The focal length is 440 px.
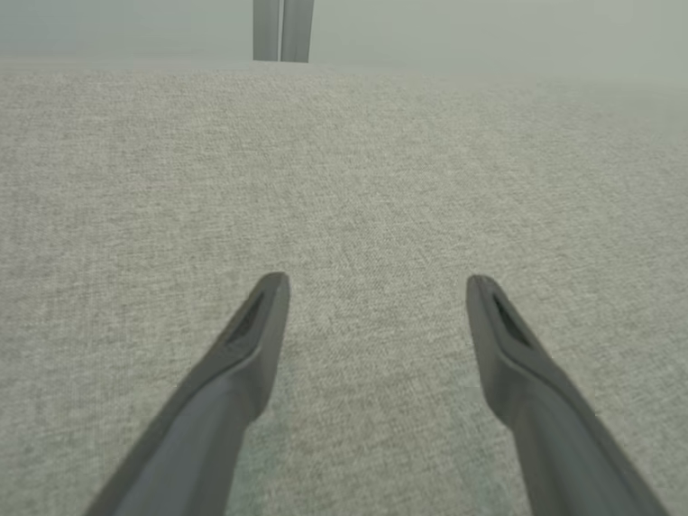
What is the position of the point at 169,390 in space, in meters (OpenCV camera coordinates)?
(-0.042, 0.032, 0.108)

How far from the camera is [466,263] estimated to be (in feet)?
0.513

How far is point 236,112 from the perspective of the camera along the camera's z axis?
221 millimetres

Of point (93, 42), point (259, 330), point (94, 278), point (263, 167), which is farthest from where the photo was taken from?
point (93, 42)

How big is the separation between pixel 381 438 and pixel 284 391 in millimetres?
27

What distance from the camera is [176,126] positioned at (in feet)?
0.657

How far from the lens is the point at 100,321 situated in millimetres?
119

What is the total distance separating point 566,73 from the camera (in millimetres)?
758

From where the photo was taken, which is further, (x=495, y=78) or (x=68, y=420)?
(x=495, y=78)

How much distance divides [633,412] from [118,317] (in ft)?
0.487

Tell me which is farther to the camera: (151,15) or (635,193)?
(151,15)

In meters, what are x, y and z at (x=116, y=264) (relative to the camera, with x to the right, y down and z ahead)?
(-0.068, 0.002, 0.135)

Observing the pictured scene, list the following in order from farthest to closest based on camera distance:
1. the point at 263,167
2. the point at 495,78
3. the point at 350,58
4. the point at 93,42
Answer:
the point at 350,58, the point at 93,42, the point at 495,78, the point at 263,167

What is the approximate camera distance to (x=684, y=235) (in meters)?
0.195

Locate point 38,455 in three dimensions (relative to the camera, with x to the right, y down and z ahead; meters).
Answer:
(-0.065, 0.042, 0.094)

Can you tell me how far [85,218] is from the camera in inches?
5.80

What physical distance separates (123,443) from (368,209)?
4.39 inches

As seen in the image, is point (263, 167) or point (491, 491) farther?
point (263, 167)

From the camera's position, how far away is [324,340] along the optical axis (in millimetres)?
124

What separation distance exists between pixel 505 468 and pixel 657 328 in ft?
0.284

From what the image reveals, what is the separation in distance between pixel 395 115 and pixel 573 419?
0.207 metres

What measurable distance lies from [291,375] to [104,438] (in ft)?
0.145

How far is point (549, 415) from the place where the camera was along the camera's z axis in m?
0.067
